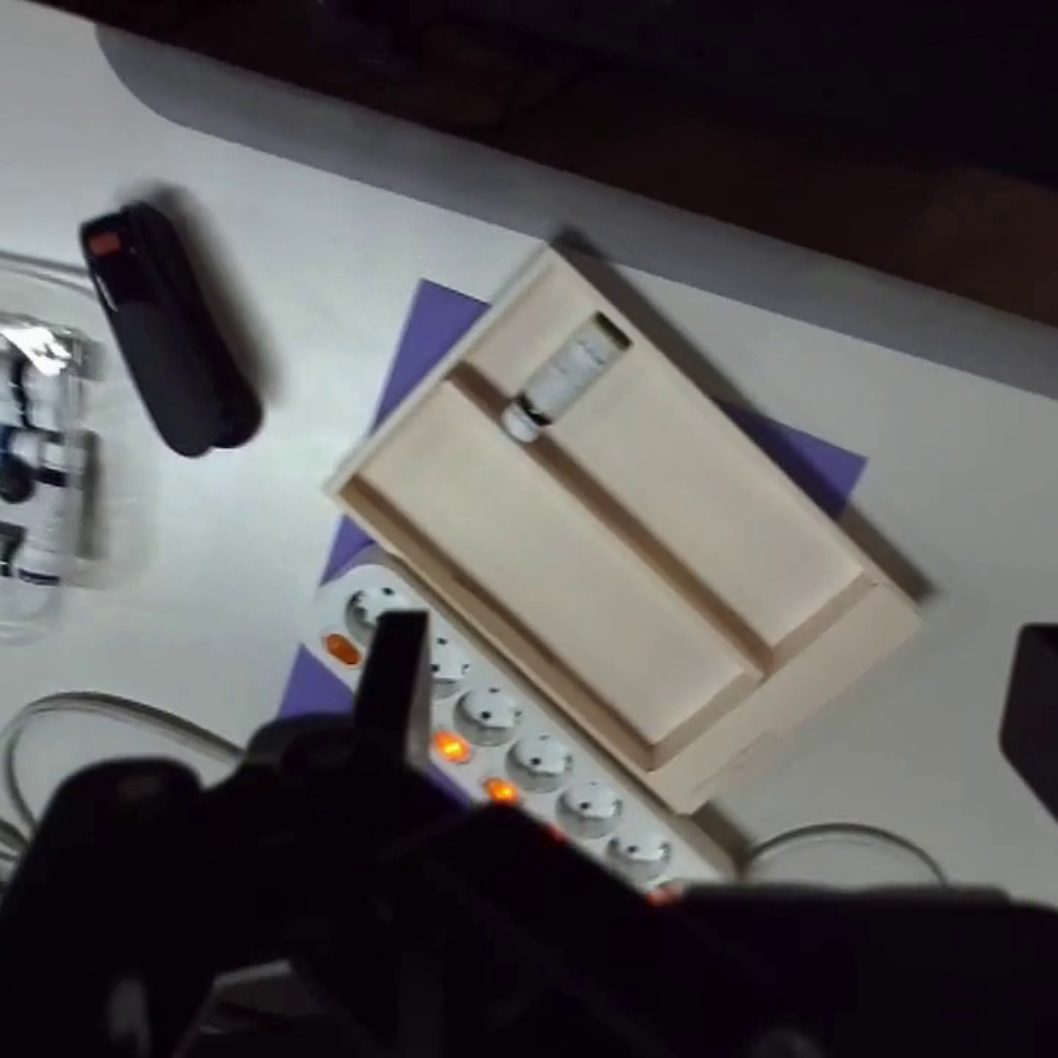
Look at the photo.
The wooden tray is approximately 7.3 in in width.
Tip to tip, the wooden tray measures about 11.6 in.
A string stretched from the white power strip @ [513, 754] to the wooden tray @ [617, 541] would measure 6.0 in.
